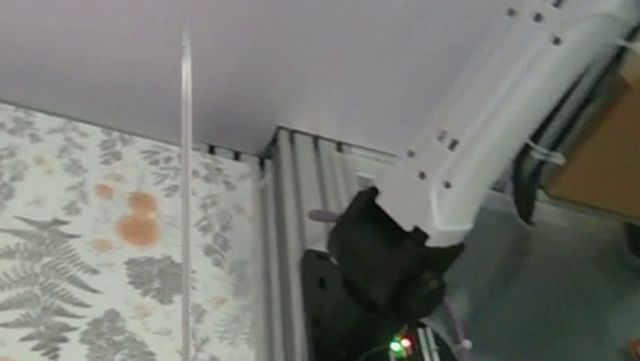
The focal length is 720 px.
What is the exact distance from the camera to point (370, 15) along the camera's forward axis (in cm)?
79.3

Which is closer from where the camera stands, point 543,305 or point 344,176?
point 543,305

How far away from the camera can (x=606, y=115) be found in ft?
2.89

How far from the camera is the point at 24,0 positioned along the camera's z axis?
0.72 m

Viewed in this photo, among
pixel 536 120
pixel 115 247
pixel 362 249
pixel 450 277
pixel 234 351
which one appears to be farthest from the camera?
pixel 450 277

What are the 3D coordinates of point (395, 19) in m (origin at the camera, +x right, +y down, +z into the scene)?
(0.076, -0.171, 0.799)

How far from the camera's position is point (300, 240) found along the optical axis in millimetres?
713

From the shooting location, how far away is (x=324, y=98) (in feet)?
2.77

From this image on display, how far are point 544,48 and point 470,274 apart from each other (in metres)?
0.35

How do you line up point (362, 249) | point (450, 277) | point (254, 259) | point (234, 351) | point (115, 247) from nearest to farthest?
point (362, 249)
point (234, 351)
point (115, 247)
point (254, 259)
point (450, 277)

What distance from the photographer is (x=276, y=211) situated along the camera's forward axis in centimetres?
74.9

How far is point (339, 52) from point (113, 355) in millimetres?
434

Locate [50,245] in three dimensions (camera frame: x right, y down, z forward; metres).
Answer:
(-0.230, 0.056, 0.583)

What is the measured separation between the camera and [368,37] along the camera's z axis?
0.81m

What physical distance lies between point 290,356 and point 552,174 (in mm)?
467

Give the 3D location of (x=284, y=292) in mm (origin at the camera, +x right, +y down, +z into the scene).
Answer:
(-34, 101, 653)

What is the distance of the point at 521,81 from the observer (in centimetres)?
47.4

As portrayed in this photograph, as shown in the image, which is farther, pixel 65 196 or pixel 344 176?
pixel 344 176

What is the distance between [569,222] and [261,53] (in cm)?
42.1

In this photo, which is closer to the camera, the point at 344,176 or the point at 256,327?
the point at 256,327

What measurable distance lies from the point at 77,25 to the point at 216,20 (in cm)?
15.1

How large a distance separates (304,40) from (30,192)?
34.1 centimetres

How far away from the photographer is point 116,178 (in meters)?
0.69
